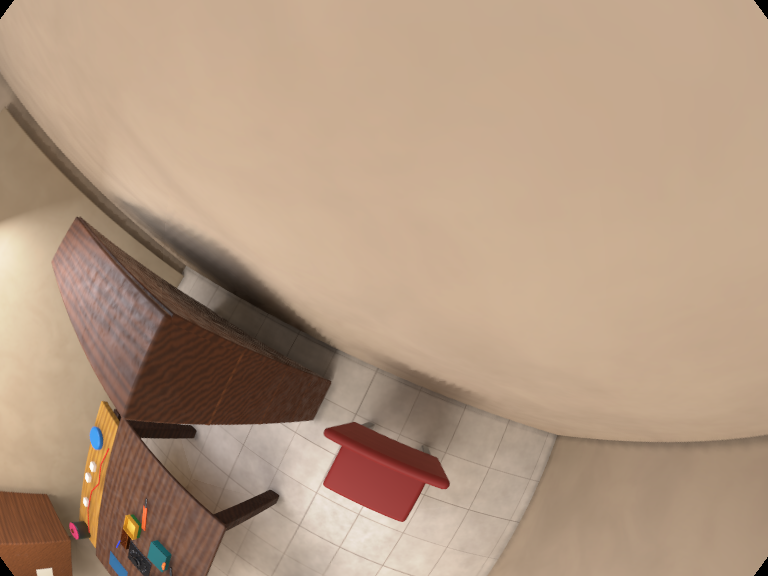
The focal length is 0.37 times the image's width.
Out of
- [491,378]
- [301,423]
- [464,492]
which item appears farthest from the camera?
[301,423]

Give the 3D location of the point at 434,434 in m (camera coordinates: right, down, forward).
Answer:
(0.323, 0.938, 1.624)

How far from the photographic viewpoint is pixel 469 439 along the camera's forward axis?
1.583 m

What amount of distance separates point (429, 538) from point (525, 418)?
1.057m

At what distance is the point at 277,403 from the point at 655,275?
4.434ft

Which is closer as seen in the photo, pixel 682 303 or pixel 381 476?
pixel 682 303

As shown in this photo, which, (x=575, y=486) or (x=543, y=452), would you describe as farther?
(x=543, y=452)

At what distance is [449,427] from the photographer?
1.632 m

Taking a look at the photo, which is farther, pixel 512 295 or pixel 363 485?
pixel 363 485

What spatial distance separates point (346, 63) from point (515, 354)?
464mm

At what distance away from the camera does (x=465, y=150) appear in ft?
0.504

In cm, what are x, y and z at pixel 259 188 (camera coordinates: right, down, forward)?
(-15.3, -12.3, 31.0)

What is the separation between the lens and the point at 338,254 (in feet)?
1.281

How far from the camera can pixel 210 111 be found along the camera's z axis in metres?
0.203

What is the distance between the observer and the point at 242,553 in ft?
4.210

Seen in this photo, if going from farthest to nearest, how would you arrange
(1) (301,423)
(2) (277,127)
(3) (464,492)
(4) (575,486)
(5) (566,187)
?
(1) (301,423)
(3) (464,492)
(4) (575,486)
(2) (277,127)
(5) (566,187)

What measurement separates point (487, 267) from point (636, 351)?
0.230 metres

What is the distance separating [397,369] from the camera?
4.625 feet

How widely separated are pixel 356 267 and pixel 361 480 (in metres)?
1.215

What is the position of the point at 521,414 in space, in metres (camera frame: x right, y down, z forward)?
(0.651, 0.599, 1.137)

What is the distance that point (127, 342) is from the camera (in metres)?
0.489

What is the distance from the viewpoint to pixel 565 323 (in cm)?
27.3

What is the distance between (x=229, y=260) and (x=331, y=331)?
0.530 meters
